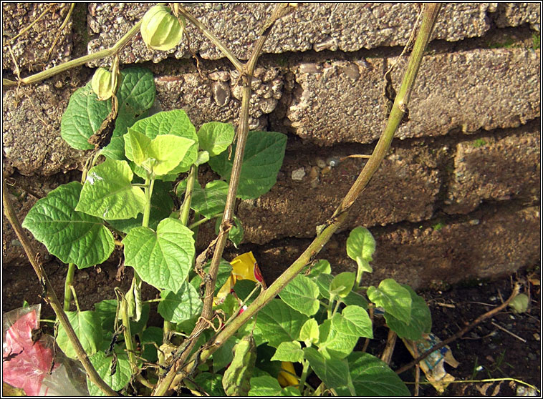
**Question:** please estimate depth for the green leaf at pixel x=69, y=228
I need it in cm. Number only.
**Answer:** 59.3

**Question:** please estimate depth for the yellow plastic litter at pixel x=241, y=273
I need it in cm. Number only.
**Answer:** 75.1

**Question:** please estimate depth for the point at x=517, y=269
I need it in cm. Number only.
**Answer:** 89.4

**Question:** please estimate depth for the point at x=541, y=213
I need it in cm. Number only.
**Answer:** 86.1

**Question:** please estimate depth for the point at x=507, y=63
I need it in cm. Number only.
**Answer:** 76.3

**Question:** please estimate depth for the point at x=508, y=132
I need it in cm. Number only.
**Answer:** 80.2

